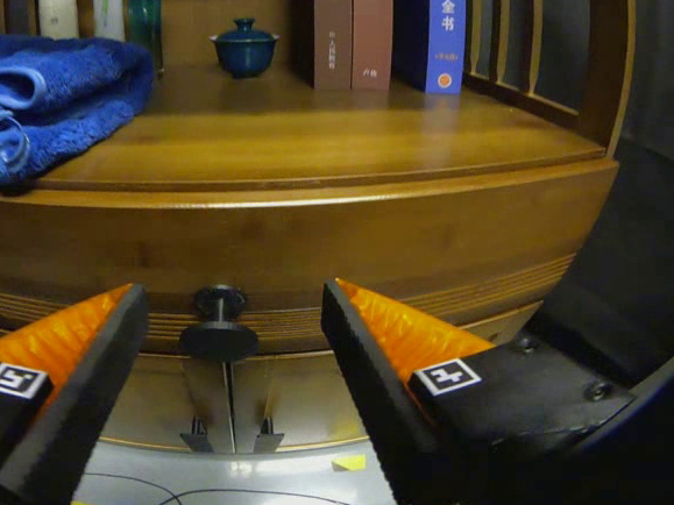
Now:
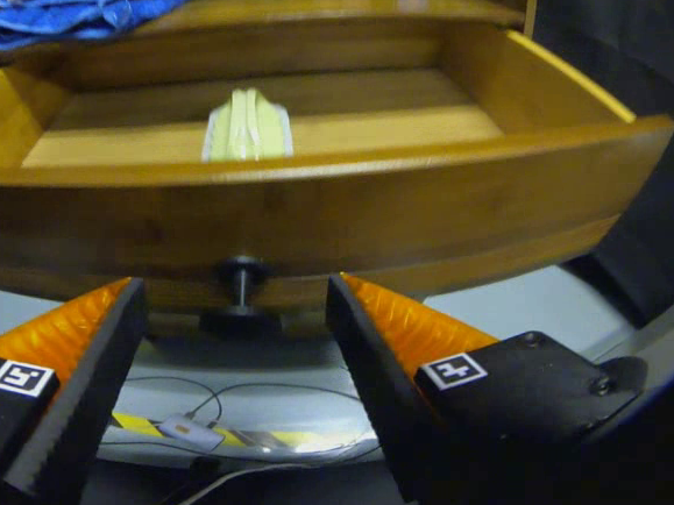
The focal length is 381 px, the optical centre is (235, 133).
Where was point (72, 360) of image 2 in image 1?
on the gripper
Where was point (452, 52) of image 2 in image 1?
hidden
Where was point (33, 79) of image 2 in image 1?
out of view
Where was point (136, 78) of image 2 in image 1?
hidden
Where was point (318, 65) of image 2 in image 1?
hidden
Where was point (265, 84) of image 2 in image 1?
hidden
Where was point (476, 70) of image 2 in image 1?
hidden
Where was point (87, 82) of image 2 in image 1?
hidden
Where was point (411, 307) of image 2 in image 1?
on the gripper
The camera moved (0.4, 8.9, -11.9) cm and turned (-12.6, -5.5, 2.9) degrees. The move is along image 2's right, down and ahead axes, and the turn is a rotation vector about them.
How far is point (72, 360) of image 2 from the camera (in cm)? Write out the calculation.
In image 1: it moves with the camera, so can't triangulate
Depth: about 7.7 cm
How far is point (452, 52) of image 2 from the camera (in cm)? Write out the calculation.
In image 1: hidden, so can't triangulate
Depth: about 38.9 cm
